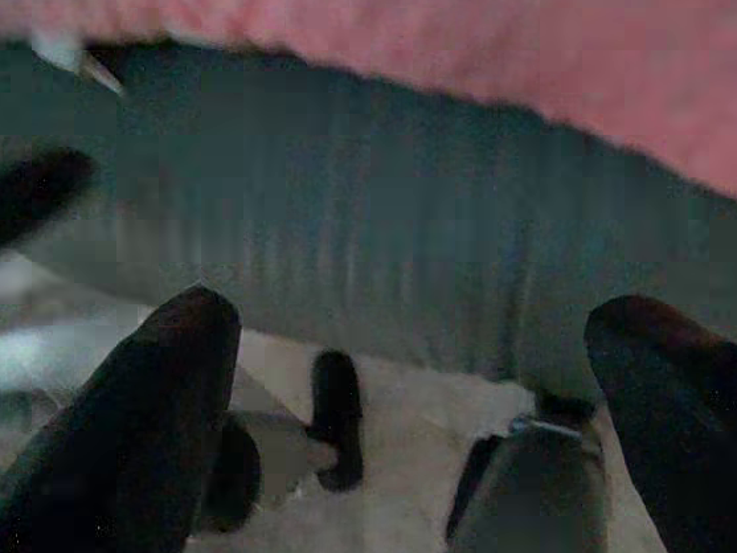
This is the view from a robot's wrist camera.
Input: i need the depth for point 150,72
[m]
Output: approx. 0.314 metres
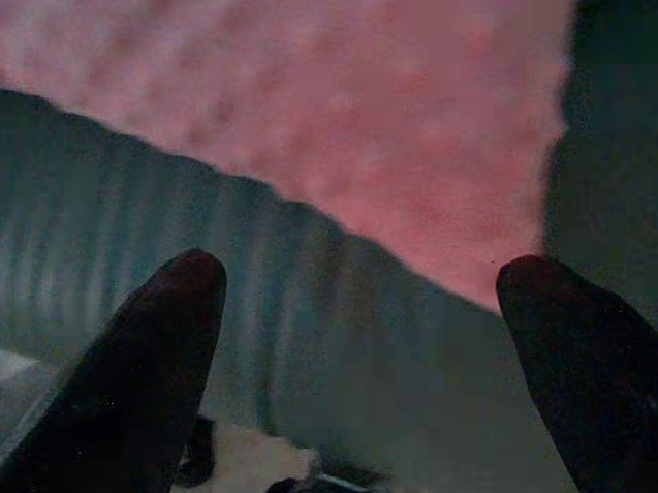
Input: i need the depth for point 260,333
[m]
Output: approx. 0.191 metres
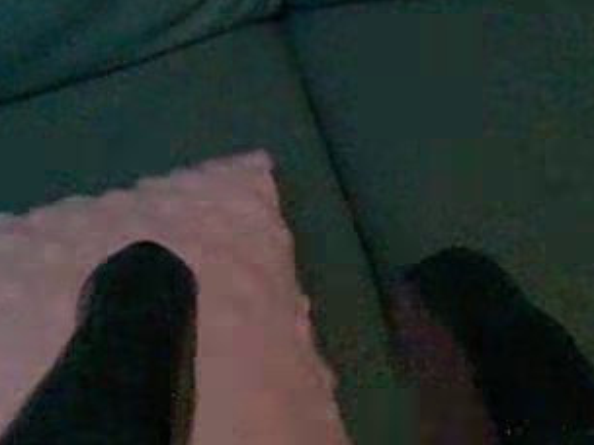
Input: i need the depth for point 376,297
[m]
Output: approx. 0.318 metres
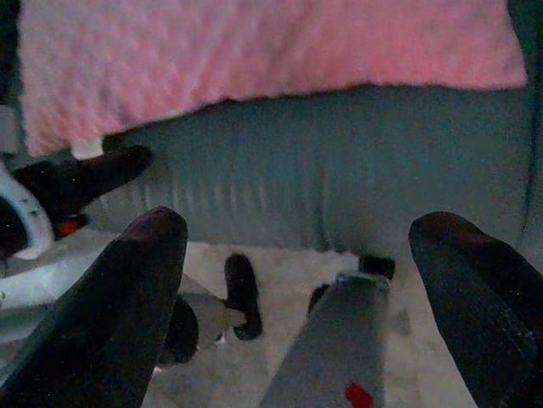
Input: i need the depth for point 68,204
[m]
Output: approx. 0.278 metres
